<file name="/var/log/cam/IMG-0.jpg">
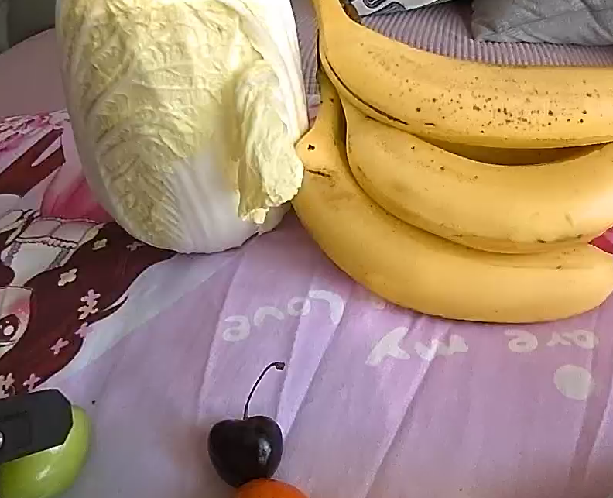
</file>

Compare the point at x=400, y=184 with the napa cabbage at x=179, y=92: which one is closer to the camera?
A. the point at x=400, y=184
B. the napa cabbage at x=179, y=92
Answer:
B
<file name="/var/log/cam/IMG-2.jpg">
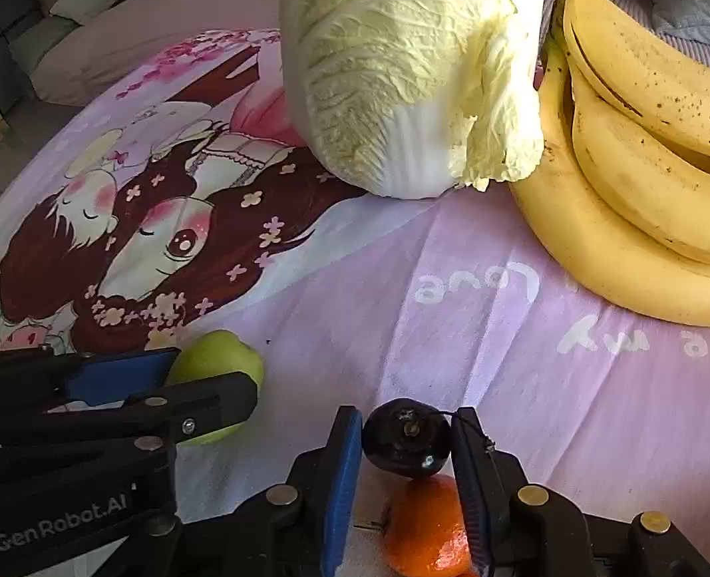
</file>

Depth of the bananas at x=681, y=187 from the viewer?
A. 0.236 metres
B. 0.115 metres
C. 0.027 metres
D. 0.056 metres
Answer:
B
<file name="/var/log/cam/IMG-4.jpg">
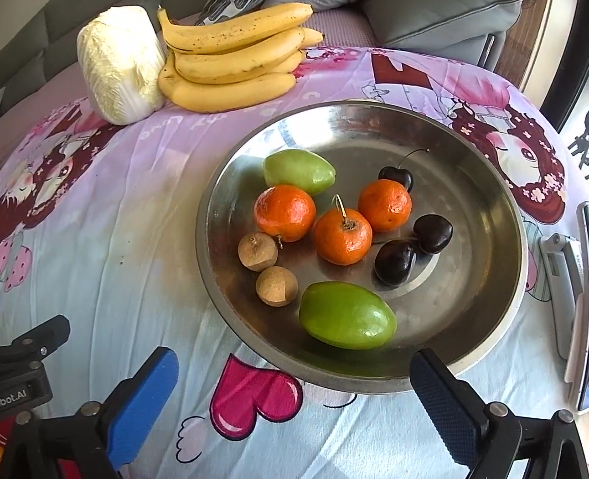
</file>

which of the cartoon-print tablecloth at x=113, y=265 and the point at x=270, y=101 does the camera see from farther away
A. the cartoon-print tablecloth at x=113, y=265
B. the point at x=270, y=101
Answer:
B
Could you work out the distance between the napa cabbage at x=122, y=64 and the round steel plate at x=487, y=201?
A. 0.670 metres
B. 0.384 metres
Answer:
B
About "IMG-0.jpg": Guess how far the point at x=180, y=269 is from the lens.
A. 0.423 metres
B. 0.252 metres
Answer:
B
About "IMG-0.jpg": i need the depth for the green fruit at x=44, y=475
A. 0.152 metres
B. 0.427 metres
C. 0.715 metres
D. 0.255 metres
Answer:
A
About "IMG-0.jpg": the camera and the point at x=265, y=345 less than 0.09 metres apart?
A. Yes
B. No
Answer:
B
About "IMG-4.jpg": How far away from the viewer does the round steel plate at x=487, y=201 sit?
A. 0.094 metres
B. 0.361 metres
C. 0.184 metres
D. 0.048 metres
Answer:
C
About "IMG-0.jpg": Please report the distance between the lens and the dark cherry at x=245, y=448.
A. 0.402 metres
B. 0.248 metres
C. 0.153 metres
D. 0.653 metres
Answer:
C
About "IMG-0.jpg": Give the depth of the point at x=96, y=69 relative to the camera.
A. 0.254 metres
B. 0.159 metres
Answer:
B
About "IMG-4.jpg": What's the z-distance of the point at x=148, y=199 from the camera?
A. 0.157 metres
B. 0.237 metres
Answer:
B
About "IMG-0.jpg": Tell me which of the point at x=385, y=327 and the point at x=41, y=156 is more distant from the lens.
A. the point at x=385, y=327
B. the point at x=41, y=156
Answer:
B
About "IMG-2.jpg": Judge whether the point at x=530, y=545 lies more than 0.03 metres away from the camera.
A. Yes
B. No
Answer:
A
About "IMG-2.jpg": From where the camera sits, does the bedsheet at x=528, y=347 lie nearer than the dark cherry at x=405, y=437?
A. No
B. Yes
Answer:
A
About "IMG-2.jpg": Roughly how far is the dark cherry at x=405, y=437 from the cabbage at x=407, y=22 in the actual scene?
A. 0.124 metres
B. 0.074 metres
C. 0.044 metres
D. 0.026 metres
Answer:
A
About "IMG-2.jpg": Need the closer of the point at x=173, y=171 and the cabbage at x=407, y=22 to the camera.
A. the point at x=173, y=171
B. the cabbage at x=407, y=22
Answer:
B
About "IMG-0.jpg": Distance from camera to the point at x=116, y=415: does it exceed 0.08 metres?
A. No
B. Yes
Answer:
B
